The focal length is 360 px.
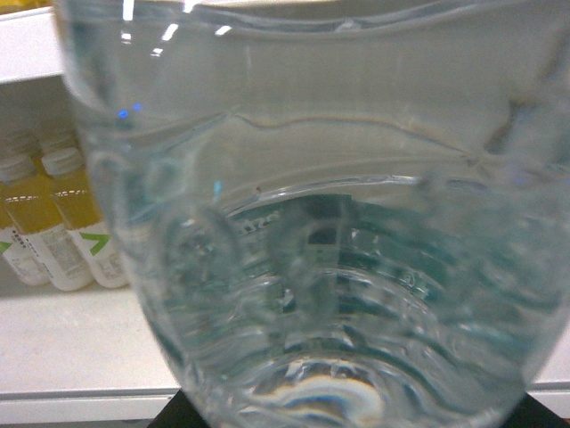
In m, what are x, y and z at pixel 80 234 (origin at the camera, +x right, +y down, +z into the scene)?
(-0.233, 0.016, 0.393)

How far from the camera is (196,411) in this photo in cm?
7.7

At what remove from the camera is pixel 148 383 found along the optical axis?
13.36 inches

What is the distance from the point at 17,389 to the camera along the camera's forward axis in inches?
14.11

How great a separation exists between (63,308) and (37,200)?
0.494ft

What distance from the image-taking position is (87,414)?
1.066ft

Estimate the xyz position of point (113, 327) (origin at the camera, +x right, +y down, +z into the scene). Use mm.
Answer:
(-204, 122, 408)

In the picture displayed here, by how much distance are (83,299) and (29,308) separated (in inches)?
2.77

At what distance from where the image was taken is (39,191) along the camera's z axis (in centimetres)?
37.2

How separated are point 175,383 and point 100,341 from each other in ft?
0.39

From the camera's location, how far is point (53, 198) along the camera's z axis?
1.228 feet

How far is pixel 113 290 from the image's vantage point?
18.14 inches

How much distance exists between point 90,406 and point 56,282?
18.7 centimetres

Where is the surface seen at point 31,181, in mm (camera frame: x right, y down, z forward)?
(-270, -41, 369)

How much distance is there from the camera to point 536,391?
0.29 meters

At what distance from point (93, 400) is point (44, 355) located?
102 millimetres

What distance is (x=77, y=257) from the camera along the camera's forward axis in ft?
1.44
